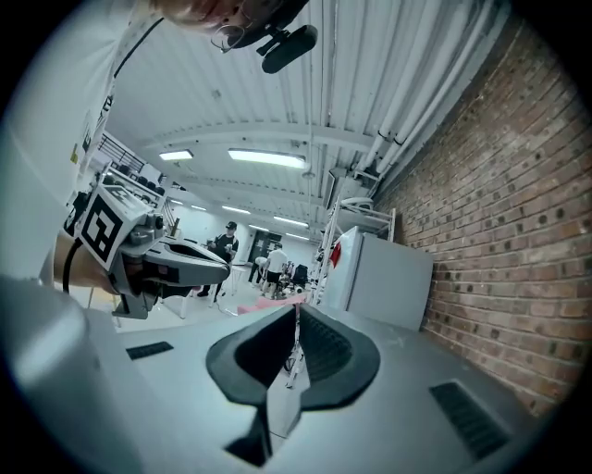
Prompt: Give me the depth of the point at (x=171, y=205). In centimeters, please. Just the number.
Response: 481.3

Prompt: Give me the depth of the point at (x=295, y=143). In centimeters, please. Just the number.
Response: 184.9

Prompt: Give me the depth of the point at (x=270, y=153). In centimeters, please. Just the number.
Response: 167.5

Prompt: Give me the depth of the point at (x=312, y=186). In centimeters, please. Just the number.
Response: 294.3

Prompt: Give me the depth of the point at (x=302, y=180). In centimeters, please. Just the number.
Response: 284.1

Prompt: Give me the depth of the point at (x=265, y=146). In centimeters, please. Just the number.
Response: 205.6

